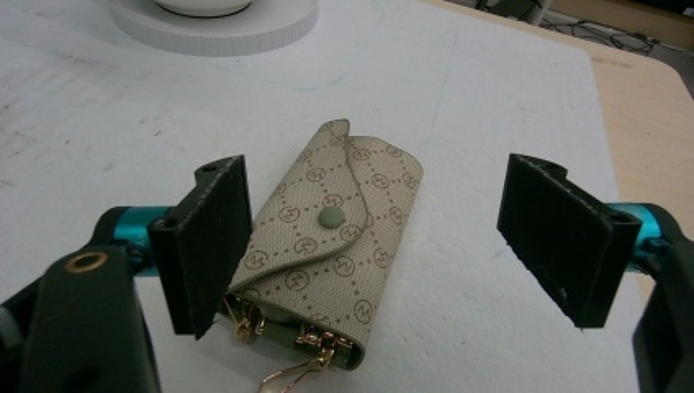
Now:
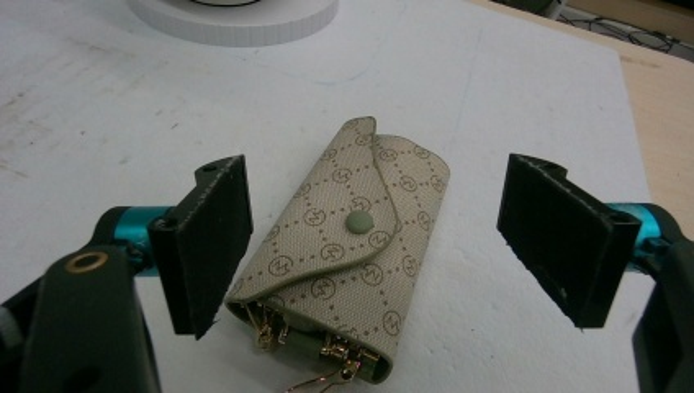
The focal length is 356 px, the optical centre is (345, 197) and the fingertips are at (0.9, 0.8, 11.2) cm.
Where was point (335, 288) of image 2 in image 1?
[308, 280]
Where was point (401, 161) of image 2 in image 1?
[374, 160]
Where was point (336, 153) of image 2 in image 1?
[311, 154]
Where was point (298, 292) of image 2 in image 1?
[273, 284]
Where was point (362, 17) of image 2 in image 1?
[341, 25]
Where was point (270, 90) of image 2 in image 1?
[251, 97]
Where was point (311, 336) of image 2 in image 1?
[286, 326]
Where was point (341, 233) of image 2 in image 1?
[314, 228]
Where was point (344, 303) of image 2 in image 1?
[317, 293]
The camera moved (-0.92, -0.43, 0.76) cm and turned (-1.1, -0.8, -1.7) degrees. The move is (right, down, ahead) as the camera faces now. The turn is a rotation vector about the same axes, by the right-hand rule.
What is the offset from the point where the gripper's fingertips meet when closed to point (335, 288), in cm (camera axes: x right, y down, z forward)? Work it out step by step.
Match in image 1: (308, 280)
Lens distortion: small
Without the rotation = (308, 280) rotated by (1.1, 0.8, 1.7) degrees = (311, 272)
Disparity in x = 311 - 335 = -24 px
Pixels from centre = 311 - 345 = -34 px
Depth = (focal length * move right - pixels from centre * move ahead) / disparity = (356 * (-0.92) - (-34) * 0.76) / (-24) = (-327.52 - (-25.84)) / (-24) = -301.68 / (-24) = 12.6 cm
Right of the camera = (x - centre x) * depth / focal length = (335 - 345) * 12.6 / 356 = -0.4 cm
Down from the camera = (y - centre y) * depth / focal length = (288 - 197) * 12.6 / 356 = 3.2 cm
Offset = (right, down, depth) - fingertips = (-0.4, 3.2, 12.6) - (0.9, 0.8, 11.2) = (-1.3, 2.4, 1.4) cm
Between the fingers? no
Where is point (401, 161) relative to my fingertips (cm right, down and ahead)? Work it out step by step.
Match in image 1: (374, 160)
Lens distortion: small
Without the rotation = (374, 160) rotated by (1.1, 0.8, 1.7) degrees = (380, 154)
Disparity in x = 380 - 401 = -21 px
Pixels from centre = 380 - 345 = 35 px
Depth = (focal length * move right - pixels from centre * move ahead) / disparity = (356 * (-0.92) - 35 * 0.76) / (-21) = (-327.52 - 26.6) / (-21) = -354.12 / (-21) = 16.9 cm
Right of the camera = (x - centre x) * depth / focal length = (401 - 345) * 16.9 / 356 = 2.7 cm
Down from the camera = (y - centre y) * depth / focal length = (161 - 197) * 16.9 / 356 = -1.7 cm
Offset = (right, down, depth) - fingertips = (2.7, -1.7, 16.9) - (0.9, 0.8, 11.2) = (1.8, -2.5, 5.7) cm
Between the fingers? no
